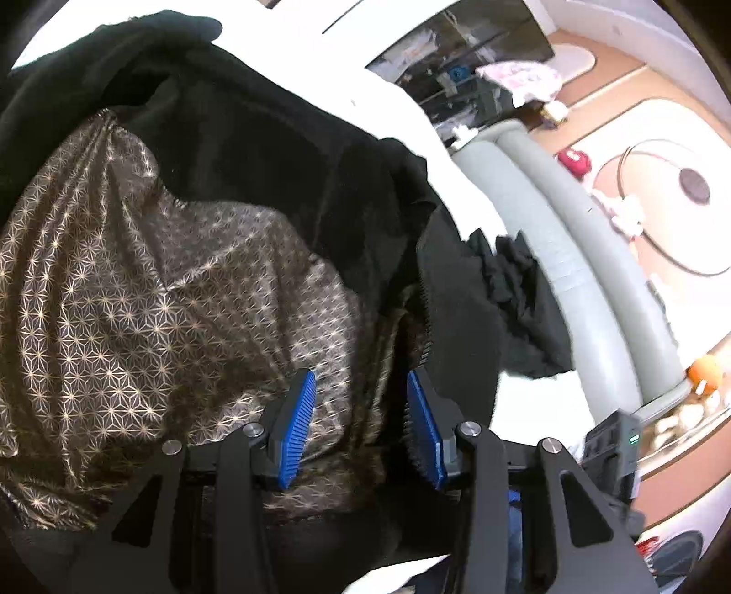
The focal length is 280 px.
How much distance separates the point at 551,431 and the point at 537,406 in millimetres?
67

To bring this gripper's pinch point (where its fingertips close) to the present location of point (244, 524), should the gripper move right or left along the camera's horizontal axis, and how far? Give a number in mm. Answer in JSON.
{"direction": "left", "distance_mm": 25}

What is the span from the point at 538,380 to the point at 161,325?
55.9 centimetres

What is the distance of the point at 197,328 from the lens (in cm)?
13.2

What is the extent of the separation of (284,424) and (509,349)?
1.341ft

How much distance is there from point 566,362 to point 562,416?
0.12 metres

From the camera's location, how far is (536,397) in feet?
1.35

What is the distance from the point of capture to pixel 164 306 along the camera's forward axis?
0.384 ft

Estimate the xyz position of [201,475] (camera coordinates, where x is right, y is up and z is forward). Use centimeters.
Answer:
(-4.6, -4.9, 6.1)

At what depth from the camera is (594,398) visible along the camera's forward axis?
0.75m

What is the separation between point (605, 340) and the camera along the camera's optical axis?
0.78 meters

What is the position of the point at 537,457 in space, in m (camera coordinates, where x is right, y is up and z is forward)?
(0.054, -0.047, 0.066)

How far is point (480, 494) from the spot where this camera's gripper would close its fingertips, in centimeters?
8.4

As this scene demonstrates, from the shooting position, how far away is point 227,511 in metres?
0.05

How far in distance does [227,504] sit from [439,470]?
56 millimetres

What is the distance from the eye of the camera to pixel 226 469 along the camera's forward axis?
0.06m

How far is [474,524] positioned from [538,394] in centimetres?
49.0

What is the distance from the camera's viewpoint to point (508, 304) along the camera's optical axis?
433 millimetres

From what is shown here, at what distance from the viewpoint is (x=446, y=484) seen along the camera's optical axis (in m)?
0.07

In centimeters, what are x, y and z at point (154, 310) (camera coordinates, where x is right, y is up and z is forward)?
(-10.2, -0.2, 11.1)
